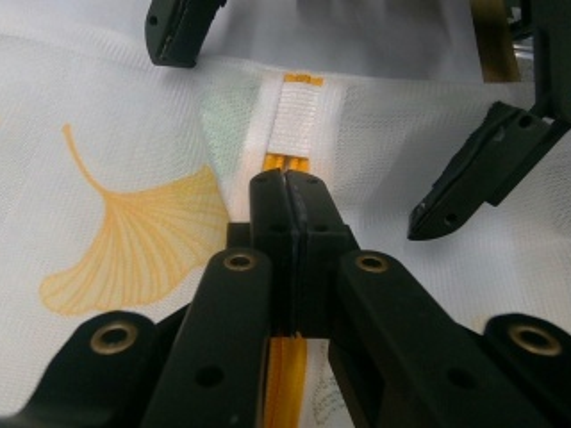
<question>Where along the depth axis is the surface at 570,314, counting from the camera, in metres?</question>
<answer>It's roughly 0.116 metres from the lens.</answer>
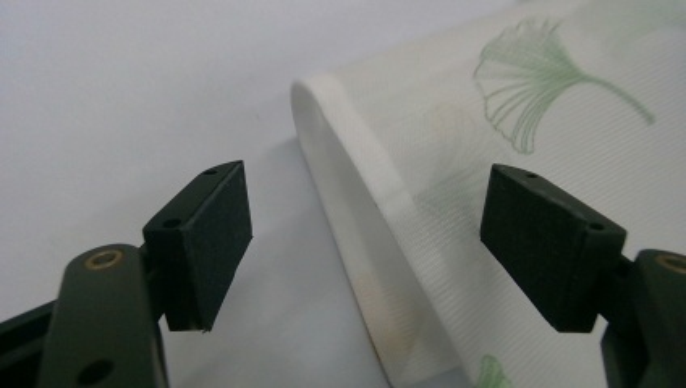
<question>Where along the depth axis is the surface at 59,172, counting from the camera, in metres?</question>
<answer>It's roughly 0.131 metres from the lens.</answer>
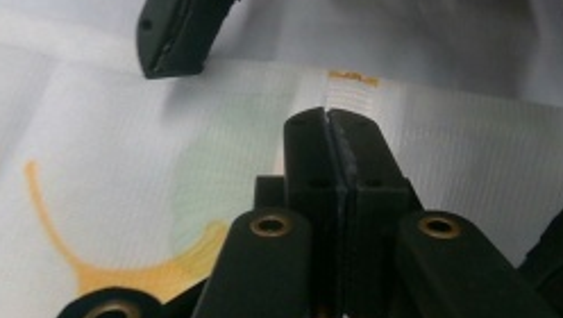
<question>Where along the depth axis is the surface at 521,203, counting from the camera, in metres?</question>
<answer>It's roughly 0.119 metres from the lens.</answer>
